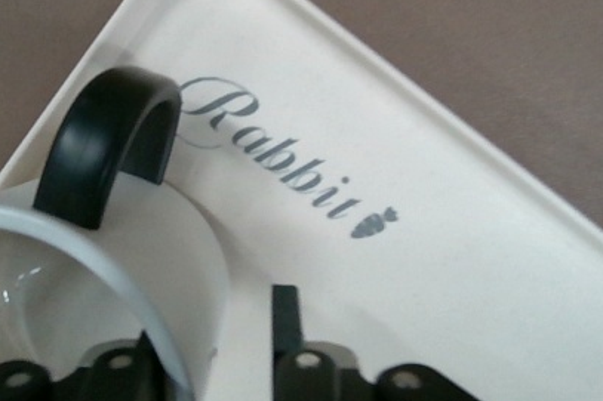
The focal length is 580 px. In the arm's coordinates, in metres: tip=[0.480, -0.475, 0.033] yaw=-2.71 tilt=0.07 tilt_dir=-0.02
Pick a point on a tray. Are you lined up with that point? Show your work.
Tray: at (342, 188)
Going straight down, the gripper lands at: (227, 338)
Gap right in the image: about 0.036 m
Gap up in the image: about 0.037 m
Image right, in the arm's axes = (cos(yaw), sin(yaw)) = (cos(-2.71), sin(-2.71)) = (-0.908, -0.418)
Image up, in the arm's axes = (-sin(yaw), cos(yaw)) = (0.418, -0.908)
Move = gap right * image right + gap up * image up = 0.036 * (-0.908, -0.418) + 0.037 * (0.418, -0.908) = (-0.017, -0.049) m
Target = tip + move = (0.480, -0.475) + (-0.017, -0.049) = (0.463, -0.524) m
Length of the move = sqrt((-0.017)^2 + (-0.049)^2) = 0.052 m
Lined up (within 0.02 m)? 0.052 >= 0.02, so no
